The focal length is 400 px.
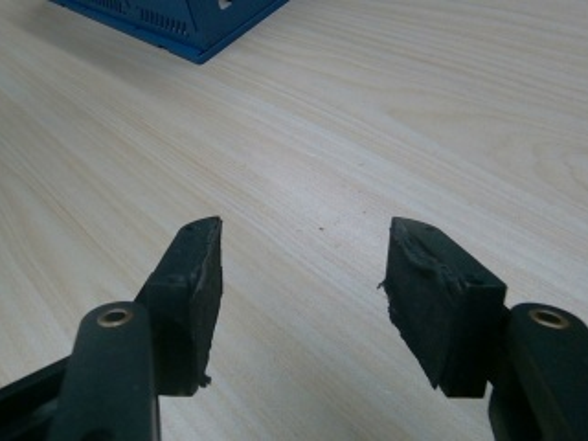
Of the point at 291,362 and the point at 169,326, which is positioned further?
the point at 291,362

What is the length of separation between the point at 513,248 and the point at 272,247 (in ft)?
0.339

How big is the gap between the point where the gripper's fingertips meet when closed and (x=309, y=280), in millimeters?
66

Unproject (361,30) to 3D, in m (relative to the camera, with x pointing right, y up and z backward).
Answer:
(0.047, 0.134, -0.284)

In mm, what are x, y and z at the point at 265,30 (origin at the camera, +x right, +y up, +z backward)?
(-22, 144, -301)

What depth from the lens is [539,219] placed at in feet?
0.591

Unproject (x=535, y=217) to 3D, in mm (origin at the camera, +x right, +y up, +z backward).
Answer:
(105, 1, -181)

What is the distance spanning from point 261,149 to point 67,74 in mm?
191

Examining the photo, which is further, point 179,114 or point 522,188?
point 179,114

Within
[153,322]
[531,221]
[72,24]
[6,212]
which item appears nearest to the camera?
[153,322]

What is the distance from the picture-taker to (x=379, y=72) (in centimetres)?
25.3

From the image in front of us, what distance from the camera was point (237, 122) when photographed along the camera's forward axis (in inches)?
9.53

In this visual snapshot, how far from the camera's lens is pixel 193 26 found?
0.272m

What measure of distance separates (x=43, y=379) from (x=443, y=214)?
0.555 ft

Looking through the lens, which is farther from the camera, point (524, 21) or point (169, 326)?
point (524, 21)

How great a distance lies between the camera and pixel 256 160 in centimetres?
22.2

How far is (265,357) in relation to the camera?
15.8cm

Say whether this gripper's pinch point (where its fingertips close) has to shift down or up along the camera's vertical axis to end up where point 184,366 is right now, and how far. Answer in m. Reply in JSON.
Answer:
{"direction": "down", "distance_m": 0.020}

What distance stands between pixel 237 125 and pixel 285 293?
116 mm

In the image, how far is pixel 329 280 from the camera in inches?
6.87

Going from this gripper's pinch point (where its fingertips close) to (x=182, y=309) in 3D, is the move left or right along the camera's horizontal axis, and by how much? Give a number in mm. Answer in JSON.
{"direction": "left", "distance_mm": 21}

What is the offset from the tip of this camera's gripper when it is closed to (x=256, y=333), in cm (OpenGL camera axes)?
(-1.7, -4.0, -5.1)

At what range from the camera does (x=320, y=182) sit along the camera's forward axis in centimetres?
20.7

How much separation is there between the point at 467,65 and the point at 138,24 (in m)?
0.248

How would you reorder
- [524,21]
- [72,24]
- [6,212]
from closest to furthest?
[6,212], [524,21], [72,24]

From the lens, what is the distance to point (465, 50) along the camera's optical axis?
256 millimetres

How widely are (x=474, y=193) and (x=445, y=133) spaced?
1.66 inches
